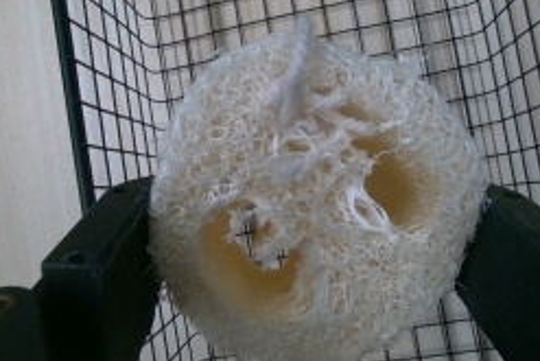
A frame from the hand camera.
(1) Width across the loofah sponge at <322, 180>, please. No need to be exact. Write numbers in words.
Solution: six centimetres
